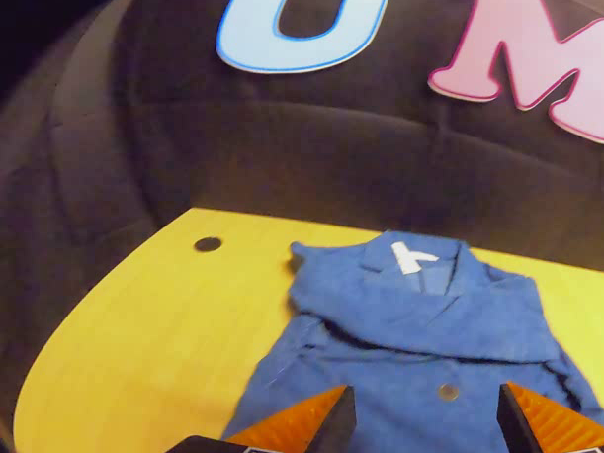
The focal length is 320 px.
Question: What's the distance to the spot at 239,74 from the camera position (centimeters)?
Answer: 52.3

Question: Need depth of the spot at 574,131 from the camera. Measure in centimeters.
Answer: 37.1

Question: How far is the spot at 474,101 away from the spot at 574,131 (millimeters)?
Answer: 187

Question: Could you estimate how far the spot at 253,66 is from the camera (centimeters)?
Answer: 50.5

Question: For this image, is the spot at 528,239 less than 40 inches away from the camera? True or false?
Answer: true

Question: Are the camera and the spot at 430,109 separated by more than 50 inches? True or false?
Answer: false

